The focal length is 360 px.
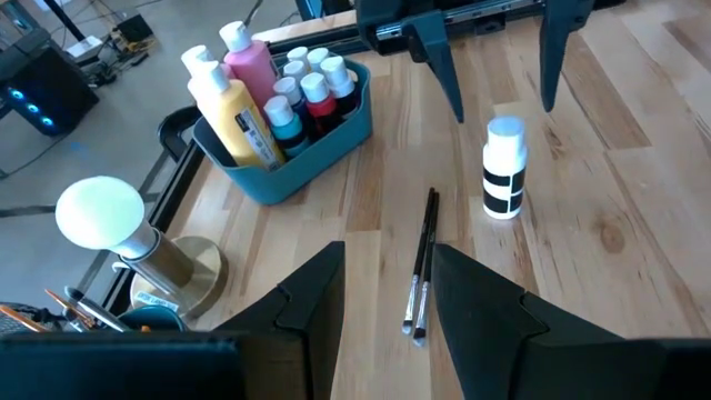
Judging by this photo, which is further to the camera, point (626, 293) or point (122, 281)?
point (122, 281)

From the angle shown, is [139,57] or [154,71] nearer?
[154,71]

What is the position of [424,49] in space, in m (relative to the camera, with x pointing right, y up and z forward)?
(0.048, 0.109, 0.255)

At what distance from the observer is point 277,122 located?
38.3 centimetres

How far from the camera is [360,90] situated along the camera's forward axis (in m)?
0.436

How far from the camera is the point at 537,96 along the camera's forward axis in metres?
0.434

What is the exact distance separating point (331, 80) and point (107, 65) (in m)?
3.958

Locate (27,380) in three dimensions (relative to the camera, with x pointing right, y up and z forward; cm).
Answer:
(-3.3, -1.8, 3.5)

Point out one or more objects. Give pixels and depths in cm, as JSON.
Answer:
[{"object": "white-capped bottle", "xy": [502, 168], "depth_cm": 28.8}, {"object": "bench", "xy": [622, 222], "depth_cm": 30.3}, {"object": "bin", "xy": [332, 150], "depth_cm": 42.6}]

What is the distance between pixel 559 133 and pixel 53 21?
4872mm

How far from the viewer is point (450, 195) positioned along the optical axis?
372 millimetres

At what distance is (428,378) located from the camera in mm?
266

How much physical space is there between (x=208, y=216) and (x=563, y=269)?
15.28 inches

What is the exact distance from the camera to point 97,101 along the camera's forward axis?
312.8 centimetres

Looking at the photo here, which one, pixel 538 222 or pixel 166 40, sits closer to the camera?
pixel 538 222

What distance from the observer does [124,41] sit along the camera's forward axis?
11.737 ft

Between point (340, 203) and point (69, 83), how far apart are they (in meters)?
3.592

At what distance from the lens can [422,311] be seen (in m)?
0.295
